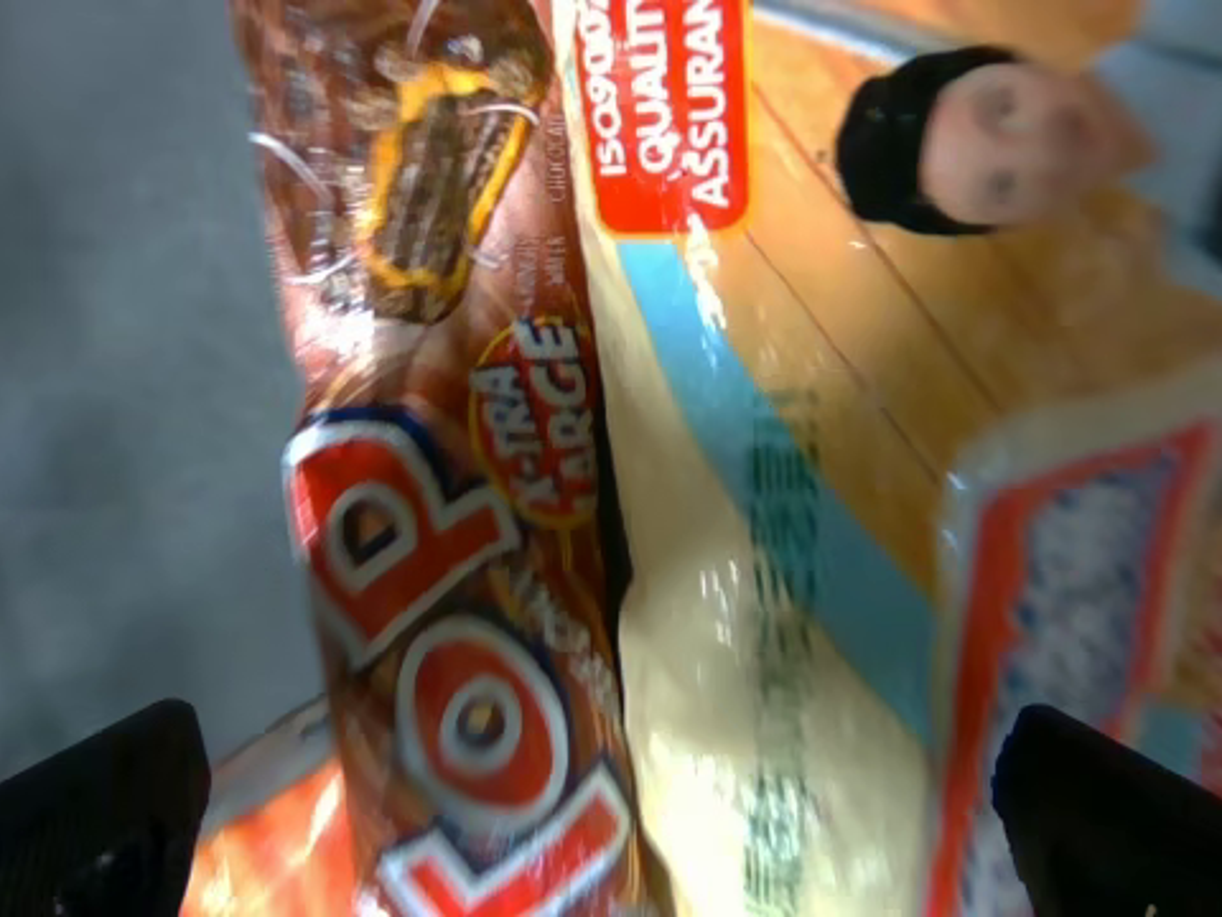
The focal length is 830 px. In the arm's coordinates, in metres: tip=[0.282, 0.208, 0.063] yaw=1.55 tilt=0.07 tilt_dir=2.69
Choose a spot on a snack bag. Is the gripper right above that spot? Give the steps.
Snack bag: at (413, 136)
Going straight down, the gripper lands at: (585, 641)
Error right in the image ≈ -0.020 m
Error up in the image ≈ 0.066 m
Image right, in the arm's axes = (cos(yaw), sin(yaw)) = (cos(1.55), sin(1.55)) = (0.021, 1.000)
Image up, in the arm's axes = (-sin(yaw), cos(yaw)) = (-1.000, 0.021)
Move = error right · image right + error up · image up = -0.020 · (0.021, 1.000) + 0.066 · (-1.000, 0.021) = (-0.066, -0.019) m
New position = tip + move = (0.282, 0.208) + (-0.066, -0.019) = (0.216, 0.189) m
Distance to move = √((-0.066)² + (-0.019)²) = 0.069 m
Lined up (within 0.02 m)? 0.069 ≥ 0.02, so no
